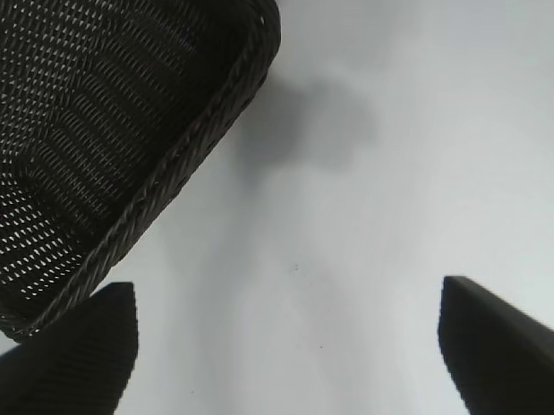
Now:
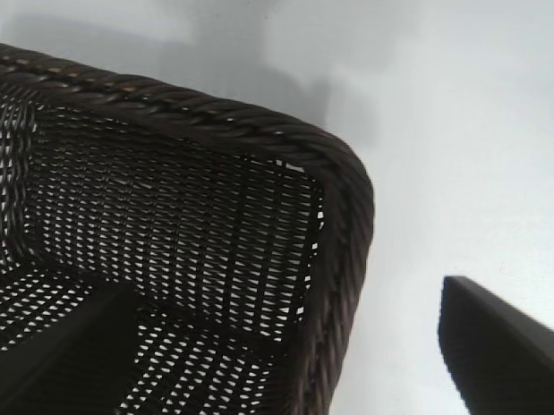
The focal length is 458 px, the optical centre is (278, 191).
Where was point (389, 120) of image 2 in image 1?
[388, 121]
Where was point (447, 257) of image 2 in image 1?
[447, 259]
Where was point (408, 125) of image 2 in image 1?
[407, 126]
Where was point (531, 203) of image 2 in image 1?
[531, 204]
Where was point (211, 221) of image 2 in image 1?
moved
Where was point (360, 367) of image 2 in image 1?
[359, 370]
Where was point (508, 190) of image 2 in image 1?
[508, 191]
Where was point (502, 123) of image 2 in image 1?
[502, 124]
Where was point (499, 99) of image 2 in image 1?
[499, 100]
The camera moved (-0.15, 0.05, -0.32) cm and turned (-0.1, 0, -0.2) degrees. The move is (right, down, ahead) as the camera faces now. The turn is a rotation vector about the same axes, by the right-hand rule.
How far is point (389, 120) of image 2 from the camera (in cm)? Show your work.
In image 1: (388, 121)
Lens distortion: small
With the camera's turn undone = (388, 121) rotated by (0.1, 0, 0.2) degrees = (388, 121)
Parallax in x = 388 - 389 = -1 px, too small to triangulate
Estimated depth: about 31.8 cm
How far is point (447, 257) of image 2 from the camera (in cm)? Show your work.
In image 1: (447, 259)
Lens distortion: small
With the camera's turn undone = (447, 259) rotated by (0.1, 0, 0.2) degrees = (447, 259)
Parallax in y = 259 - 257 = 2 px, too small to triangulate
Estimated depth: about 31.9 cm
